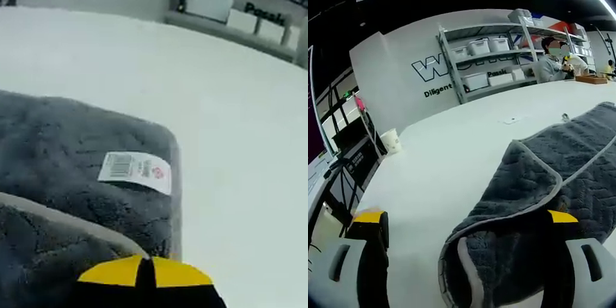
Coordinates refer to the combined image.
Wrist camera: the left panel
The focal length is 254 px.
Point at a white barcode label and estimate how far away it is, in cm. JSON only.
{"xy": [136, 168], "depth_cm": 17.4}
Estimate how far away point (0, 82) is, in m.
0.272
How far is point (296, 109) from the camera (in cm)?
37.0
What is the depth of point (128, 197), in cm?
15.1
